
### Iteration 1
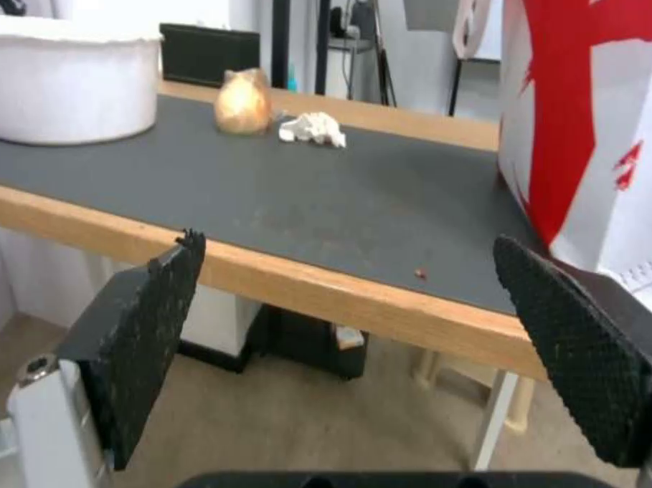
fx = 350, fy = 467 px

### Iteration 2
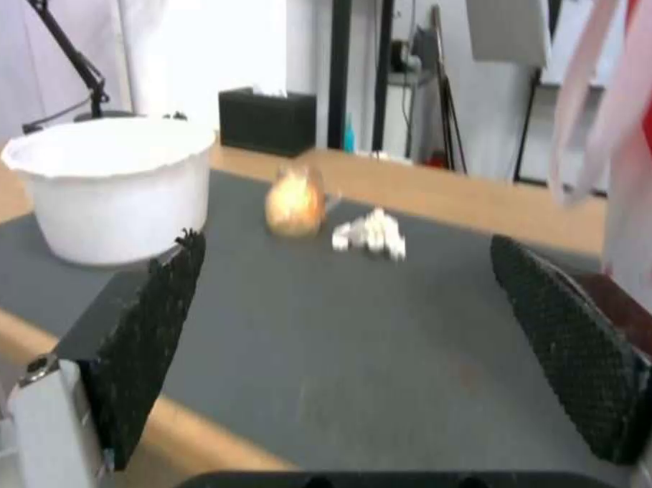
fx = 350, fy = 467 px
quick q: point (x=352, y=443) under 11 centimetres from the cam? No
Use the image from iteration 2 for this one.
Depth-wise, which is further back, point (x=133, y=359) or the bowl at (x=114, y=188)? The bowl at (x=114, y=188)
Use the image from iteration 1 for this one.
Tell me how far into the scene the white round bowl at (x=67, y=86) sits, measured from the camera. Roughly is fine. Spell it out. Thirty-eight centimetres
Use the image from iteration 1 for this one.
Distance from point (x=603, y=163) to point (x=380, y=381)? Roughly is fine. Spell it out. One hundred sixteen centimetres
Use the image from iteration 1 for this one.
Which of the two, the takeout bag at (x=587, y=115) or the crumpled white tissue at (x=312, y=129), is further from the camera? The crumpled white tissue
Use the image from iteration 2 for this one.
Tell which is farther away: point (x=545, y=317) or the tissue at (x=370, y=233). The tissue at (x=370, y=233)
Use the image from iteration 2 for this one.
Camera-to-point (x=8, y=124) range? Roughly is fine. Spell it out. One hundred fourteen centimetres
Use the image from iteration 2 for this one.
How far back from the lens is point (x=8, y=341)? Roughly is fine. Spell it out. Thirty-two centimetres
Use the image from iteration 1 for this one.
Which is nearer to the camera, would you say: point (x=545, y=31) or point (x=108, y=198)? Point (x=545, y=31)
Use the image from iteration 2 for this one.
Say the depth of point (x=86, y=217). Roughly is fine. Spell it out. Thirty-seven centimetres
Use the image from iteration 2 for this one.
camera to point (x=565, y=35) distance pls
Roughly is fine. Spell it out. Two hundred twenty-two centimetres
